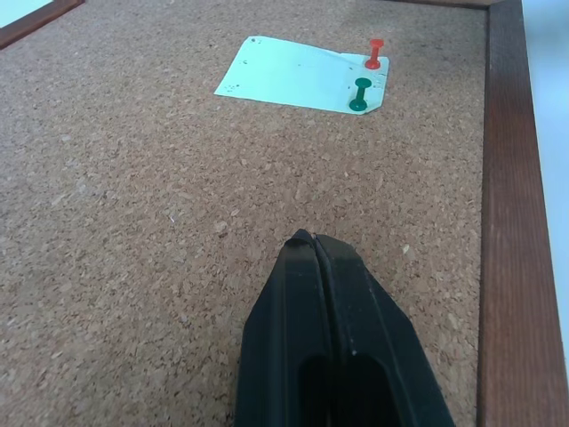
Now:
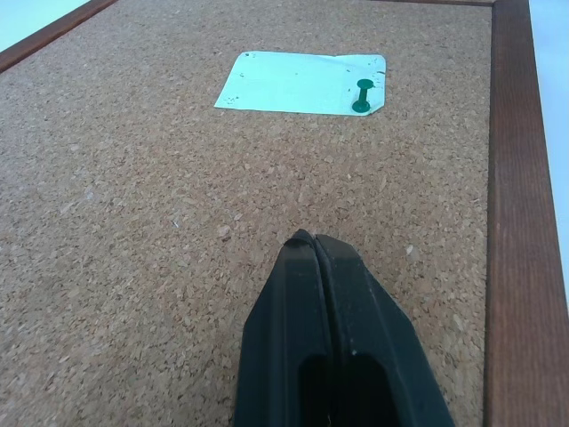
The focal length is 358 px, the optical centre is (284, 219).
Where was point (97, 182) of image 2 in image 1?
[90, 174]
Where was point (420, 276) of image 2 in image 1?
[416, 275]
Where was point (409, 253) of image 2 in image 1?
[405, 252]
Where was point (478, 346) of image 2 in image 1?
[472, 345]
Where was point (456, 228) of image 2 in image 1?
[451, 228]
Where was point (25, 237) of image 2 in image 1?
[14, 229]
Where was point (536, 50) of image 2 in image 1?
[529, 54]
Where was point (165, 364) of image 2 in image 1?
[162, 360]
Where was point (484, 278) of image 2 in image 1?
[478, 278]
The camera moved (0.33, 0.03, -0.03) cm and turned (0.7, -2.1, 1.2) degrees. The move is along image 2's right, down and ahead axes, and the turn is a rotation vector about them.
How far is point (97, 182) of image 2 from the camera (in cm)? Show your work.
In image 1: (90, 174)
Lens distortion: small
Without the rotation = (90, 174) rotated by (-0.7, 2.1, -1.2) degrees = (106, 183)
Parallax in x = 106 - 97 = 9 px, too small to triangulate
Depth by eye ≈ 13.8 cm
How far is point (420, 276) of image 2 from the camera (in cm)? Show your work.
In image 1: (416, 275)
Lens distortion: small
Without the rotation = (416, 275) rotated by (-0.7, 2.1, -1.2) degrees = (433, 277)
Parallax in x = 433 - 420 = 13 px
Pixels from centre = 433 - 284 = 149 px
Depth = (focal length × move right - pixels from centre × move ahead) / parallax = (358 × 0.33 - 149 × (-0.03)) / 13 = (118.14 - (-4.47)) / 13 = 122.61 / 13 = 9.4 cm
